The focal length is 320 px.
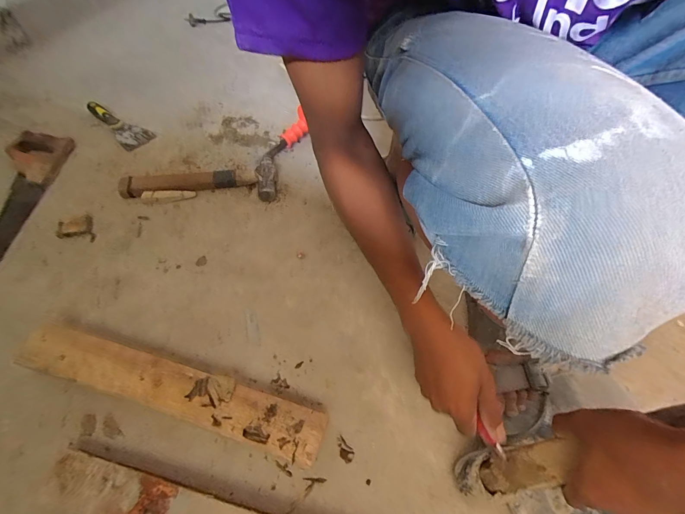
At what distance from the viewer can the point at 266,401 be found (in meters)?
0.405

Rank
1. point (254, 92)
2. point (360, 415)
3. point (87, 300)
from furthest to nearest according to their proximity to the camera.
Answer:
point (254, 92) > point (87, 300) > point (360, 415)

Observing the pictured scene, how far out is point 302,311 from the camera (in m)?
0.516

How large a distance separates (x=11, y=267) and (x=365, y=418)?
589mm

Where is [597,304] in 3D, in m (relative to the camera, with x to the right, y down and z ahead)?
(0.111, 0.021, 0.139)

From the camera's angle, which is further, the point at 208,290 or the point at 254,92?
the point at 254,92

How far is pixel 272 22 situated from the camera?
0.812 ft

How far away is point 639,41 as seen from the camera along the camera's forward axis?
0.935 ft

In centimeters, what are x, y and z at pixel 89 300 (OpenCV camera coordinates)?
(-39.5, 6.8, 49.9)

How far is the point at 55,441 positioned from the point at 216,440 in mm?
197

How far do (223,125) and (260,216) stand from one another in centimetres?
31.0

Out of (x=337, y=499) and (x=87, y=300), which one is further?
(x=87, y=300)

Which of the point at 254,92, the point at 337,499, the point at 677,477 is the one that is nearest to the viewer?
the point at 677,477

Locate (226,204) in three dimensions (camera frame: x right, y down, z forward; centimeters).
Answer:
(-22.8, -10.3, 63.1)

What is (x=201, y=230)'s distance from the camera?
1.957 ft

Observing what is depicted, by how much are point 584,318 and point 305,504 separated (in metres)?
0.384

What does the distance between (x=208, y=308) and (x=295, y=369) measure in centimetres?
17.1

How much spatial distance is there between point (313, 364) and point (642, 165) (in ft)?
1.398

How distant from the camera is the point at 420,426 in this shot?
43.0cm

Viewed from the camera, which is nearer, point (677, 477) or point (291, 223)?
point (677, 477)

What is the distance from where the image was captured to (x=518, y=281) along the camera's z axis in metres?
0.154

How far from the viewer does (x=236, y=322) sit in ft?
1.634

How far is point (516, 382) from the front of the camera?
0.426 m
